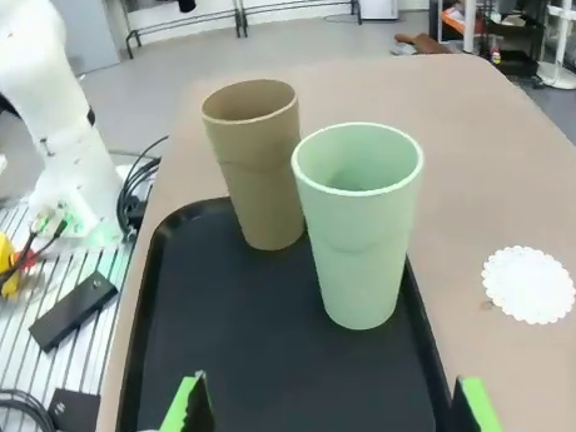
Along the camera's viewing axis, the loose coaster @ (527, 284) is 39.0 cm out.
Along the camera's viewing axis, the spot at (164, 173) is 60.5 cm out.
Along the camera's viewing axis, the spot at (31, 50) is 50.7 cm out.
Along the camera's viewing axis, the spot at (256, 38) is 369.2 cm out.
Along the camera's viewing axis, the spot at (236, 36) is 377.8 cm out.
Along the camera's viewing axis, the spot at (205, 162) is 61.0 cm out.
